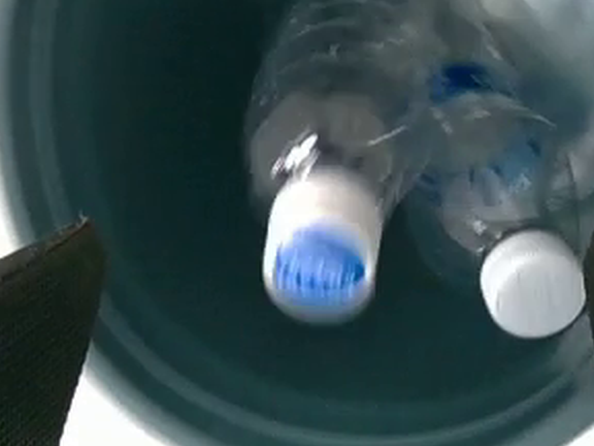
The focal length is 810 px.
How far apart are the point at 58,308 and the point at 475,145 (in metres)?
0.187

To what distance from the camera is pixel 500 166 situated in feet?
0.927

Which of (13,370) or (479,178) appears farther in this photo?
(479,178)

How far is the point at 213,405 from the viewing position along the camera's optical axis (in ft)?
0.912

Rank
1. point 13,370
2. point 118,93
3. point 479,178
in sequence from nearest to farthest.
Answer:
1. point 13,370
2. point 479,178
3. point 118,93

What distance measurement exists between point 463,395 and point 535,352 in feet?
0.088

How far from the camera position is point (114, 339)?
0.288 metres

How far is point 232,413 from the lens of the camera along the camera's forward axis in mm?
276

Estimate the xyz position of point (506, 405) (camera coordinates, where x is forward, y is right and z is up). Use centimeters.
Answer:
(23.4, 6.1, -5.3)

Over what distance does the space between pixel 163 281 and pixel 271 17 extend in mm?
121

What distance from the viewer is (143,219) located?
12.50 inches

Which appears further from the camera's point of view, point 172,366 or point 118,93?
point 118,93

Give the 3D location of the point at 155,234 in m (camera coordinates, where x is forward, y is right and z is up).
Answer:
(0.319, -0.054, -0.004)

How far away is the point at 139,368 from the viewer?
0.933ft

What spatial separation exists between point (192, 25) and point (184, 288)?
0.345ft

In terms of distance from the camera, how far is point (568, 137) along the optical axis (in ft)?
1.360

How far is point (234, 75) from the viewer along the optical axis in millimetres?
351

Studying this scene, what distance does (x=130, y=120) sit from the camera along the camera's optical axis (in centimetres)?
31.9

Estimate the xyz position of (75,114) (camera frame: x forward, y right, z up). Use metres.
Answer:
(0.299, -0.080, 0.040)

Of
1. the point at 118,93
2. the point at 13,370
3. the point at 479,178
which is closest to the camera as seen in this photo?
the point at 13,370

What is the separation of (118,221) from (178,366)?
2.35 inches

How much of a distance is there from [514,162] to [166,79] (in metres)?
0.143
